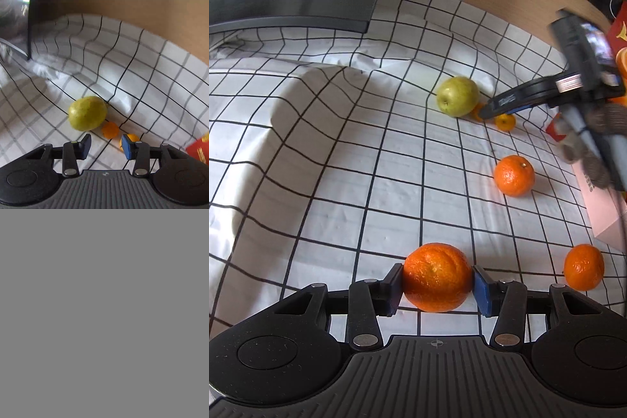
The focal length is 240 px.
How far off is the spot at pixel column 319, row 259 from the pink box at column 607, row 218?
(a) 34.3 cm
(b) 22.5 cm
a
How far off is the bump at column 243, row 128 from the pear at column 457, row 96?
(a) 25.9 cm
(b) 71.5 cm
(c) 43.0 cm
a
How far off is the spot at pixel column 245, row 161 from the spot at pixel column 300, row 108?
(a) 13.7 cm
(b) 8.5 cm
b
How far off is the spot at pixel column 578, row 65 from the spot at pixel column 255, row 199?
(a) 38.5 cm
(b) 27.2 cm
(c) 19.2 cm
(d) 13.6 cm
b
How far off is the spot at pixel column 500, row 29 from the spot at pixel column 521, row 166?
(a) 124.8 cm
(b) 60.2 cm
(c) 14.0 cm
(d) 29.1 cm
d
